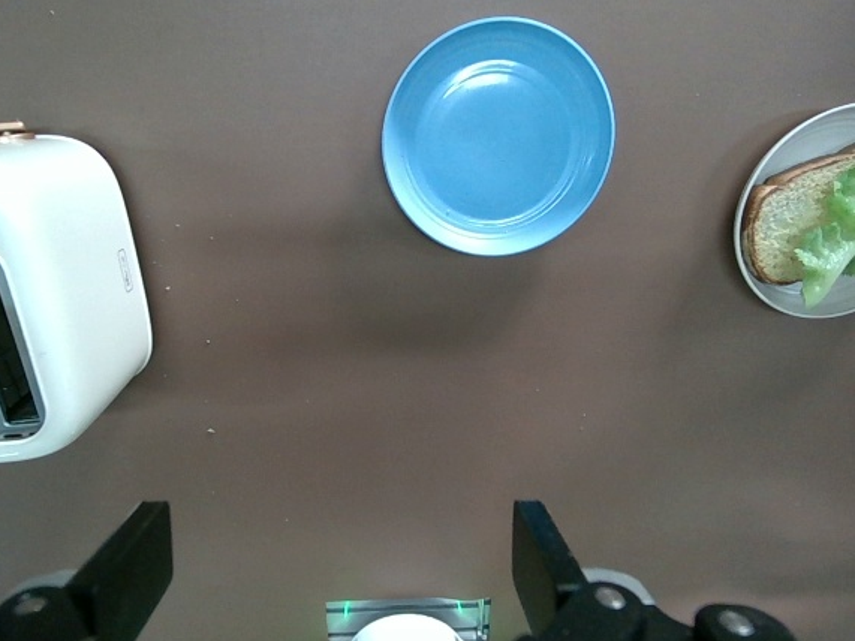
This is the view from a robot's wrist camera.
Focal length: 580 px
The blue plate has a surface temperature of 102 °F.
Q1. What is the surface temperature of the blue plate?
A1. 102 °F

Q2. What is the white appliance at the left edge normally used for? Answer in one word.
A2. Toasting

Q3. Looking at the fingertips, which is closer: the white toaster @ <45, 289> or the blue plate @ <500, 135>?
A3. Between the blue plate @ <500, 135> and the white toaster @ <45, 289>, the end-of-arm tool is nearest to the white toaster.

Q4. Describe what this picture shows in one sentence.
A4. A robot gripper's view of a brown surface with a white toaster on the left, an empty blue plate at the top, and a plate holding bread and lettuce on the right.

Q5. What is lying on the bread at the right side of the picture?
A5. A piece of green lettuce

